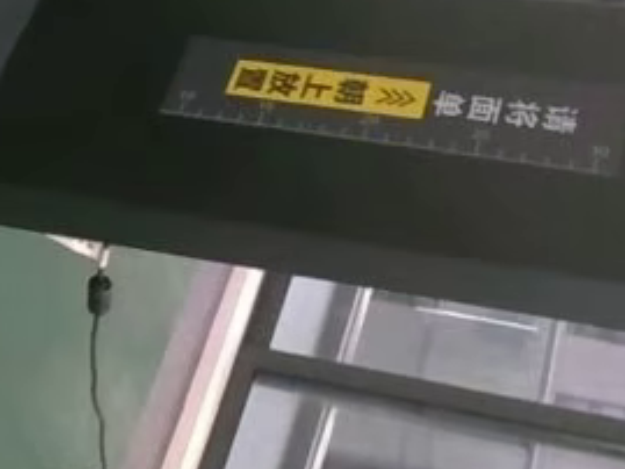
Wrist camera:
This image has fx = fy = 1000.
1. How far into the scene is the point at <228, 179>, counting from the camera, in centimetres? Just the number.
40
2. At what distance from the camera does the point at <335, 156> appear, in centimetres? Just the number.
40
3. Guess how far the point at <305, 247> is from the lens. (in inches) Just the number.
15
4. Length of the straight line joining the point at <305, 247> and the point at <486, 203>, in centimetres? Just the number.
7
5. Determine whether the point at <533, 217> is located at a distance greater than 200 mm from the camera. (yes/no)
yes
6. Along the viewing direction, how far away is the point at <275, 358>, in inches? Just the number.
113
